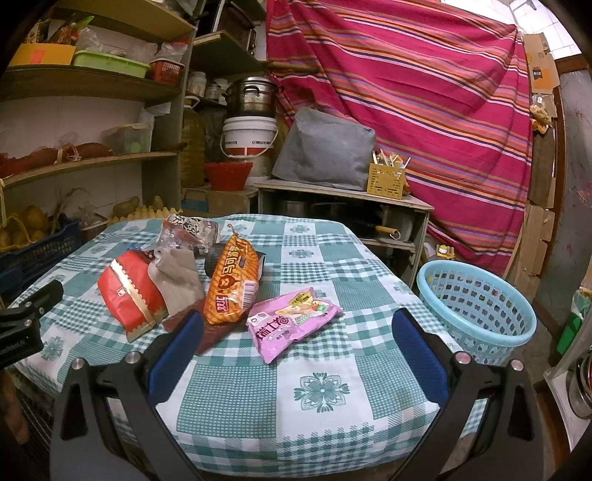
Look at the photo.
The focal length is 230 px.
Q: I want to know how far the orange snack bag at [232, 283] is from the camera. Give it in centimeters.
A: 24.7
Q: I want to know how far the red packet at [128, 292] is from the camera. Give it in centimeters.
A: 20.8
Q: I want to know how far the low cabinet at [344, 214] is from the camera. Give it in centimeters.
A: 115.0
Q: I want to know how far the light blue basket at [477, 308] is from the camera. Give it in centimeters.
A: 36.1
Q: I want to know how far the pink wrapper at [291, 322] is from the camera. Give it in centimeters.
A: 23.0
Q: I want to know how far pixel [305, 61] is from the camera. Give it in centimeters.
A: 105.0
